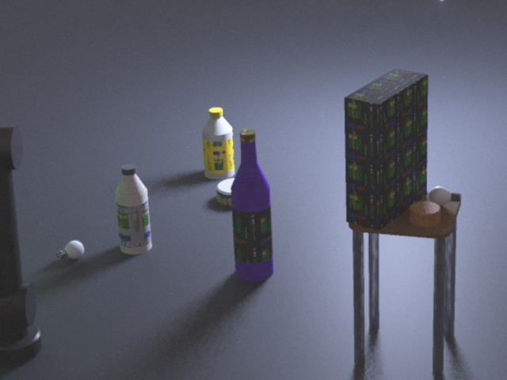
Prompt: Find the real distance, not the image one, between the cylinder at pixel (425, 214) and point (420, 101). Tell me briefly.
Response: That's roughly 0.6 ft.

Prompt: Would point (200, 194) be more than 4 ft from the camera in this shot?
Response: yes

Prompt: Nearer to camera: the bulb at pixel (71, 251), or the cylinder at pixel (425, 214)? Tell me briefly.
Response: The closer one is the cylinder.

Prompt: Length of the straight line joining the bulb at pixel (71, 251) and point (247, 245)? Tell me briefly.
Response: ~1.3 ft

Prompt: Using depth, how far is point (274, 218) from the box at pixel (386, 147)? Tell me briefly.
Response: That's roughly 2.5 ft.

